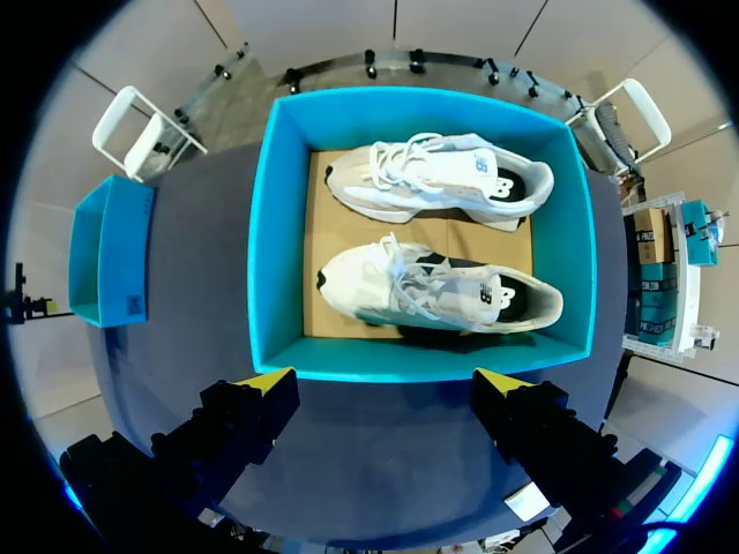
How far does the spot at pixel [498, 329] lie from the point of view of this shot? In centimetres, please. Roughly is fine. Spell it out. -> twenty-five centimetres
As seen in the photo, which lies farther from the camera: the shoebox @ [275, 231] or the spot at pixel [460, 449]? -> the spot at pixel [460, 449]
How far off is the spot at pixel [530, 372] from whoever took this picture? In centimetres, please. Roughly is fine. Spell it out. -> thirty-four centimetres
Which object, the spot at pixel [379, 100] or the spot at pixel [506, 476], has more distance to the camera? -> the spot at pixel [506, 476]
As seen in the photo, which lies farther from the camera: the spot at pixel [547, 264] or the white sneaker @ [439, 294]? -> the spot at pixel [547, 264]
